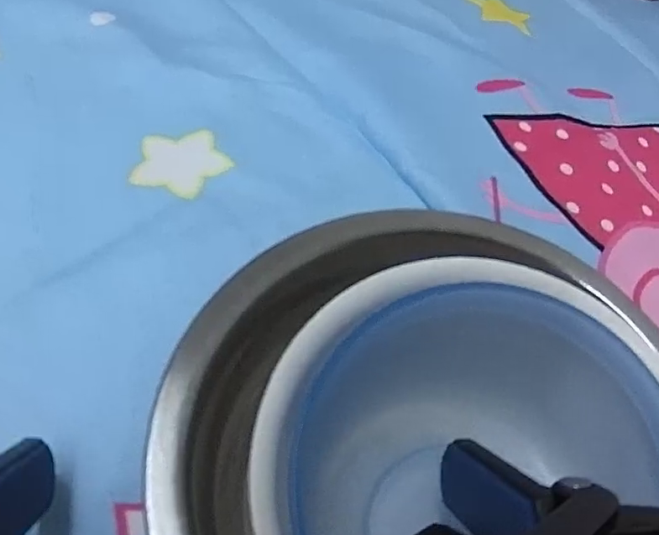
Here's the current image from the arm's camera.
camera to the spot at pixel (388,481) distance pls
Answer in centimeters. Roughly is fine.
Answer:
15 centimeters
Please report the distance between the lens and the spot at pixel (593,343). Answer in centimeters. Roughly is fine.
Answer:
14 centimeters
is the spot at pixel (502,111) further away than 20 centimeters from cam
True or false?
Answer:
true
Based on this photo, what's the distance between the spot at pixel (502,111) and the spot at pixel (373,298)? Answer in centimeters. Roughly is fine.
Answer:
19 centimeters
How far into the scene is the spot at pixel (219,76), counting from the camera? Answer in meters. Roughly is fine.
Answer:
0.26 meters
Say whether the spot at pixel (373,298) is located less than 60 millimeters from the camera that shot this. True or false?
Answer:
false
